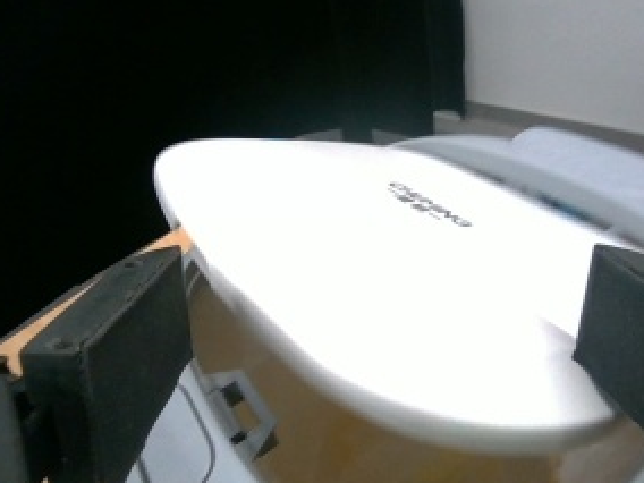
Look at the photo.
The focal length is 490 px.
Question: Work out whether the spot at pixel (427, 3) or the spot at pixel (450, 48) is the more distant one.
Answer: The spot at pixel (450, 48)

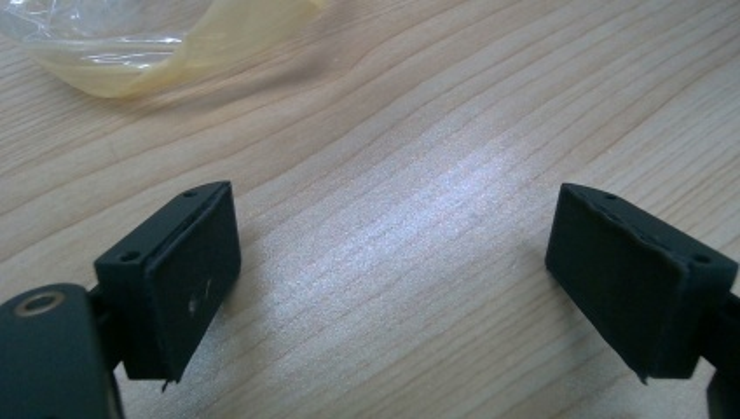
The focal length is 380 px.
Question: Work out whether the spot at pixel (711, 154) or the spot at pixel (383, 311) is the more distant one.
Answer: The spot at pixel (711, 154)

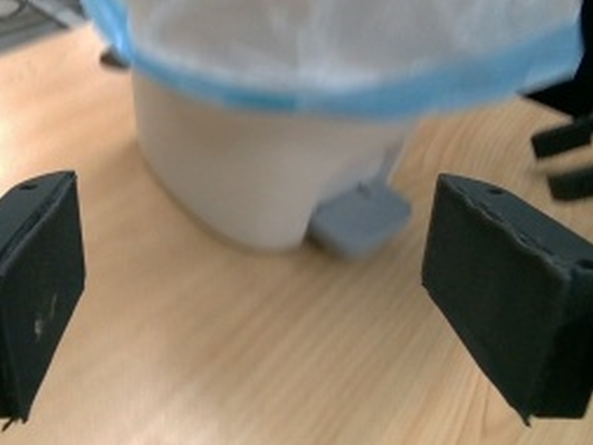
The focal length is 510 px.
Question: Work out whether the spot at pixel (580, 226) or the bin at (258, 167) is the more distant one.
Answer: The spot at pixel (580, 226)

